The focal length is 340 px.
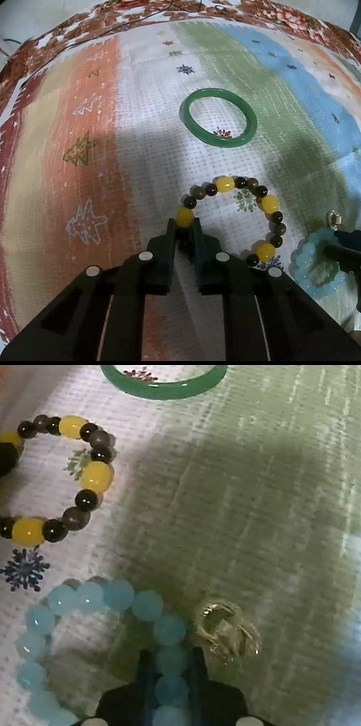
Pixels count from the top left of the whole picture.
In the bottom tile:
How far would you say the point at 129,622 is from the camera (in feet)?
0.396

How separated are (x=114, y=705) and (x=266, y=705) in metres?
0.054

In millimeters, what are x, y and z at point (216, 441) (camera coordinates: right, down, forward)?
(16, -48, 152)

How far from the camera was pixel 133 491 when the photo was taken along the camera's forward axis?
143mm

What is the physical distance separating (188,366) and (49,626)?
152mm

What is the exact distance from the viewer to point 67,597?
125 millimetres

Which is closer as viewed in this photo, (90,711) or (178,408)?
(90,711)

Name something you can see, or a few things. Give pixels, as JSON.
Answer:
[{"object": "light blue beaded bracelet", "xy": [60, 605]}]

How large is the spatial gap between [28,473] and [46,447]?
16 mm

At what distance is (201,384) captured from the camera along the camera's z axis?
168 mm

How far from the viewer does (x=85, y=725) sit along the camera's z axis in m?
0.073

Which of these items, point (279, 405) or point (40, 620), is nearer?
point (40, 620)

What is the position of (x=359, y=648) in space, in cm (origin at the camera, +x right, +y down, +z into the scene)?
(6.8, 3.7, 11.2)

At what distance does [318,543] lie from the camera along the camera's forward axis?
5.12 inches

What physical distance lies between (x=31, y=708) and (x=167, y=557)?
0.078m

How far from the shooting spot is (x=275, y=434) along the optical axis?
15.3cm

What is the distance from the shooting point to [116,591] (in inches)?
4.88

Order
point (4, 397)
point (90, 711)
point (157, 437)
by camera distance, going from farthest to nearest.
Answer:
point (4, 397), point (157, 437), point (90, 711)
